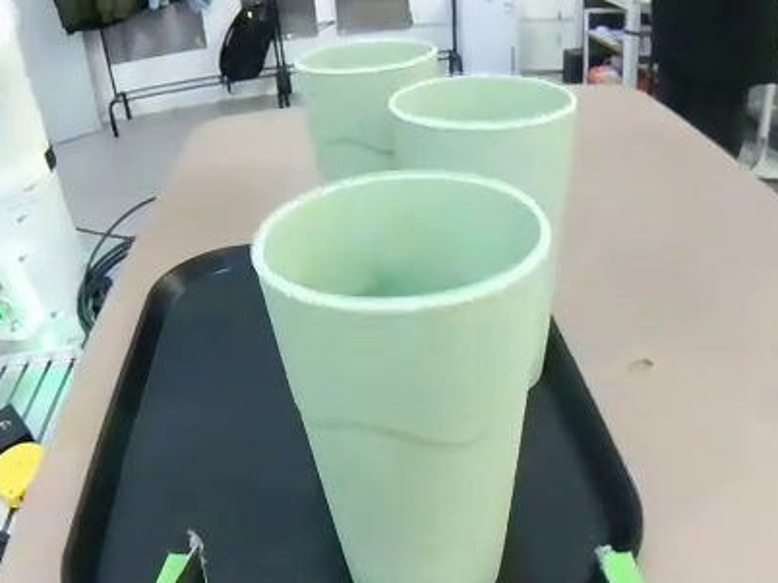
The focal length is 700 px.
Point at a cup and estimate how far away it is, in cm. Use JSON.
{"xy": [436, 345], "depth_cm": 17.7}
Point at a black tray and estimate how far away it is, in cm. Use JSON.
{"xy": [200, 452], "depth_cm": 36.1}
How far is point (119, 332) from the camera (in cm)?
46.4
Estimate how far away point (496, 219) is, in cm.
22.5
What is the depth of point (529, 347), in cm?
20.3
